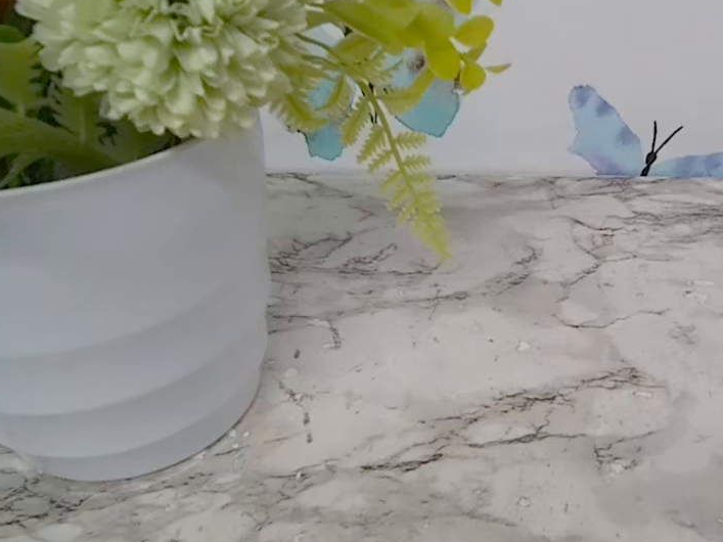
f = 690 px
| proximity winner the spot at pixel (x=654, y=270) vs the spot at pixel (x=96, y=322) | The spot at pixel (x=96, y=322). |
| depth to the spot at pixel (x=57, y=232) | 20.2 cm. |
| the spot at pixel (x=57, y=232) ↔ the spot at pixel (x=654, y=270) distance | 27.1 cm. |
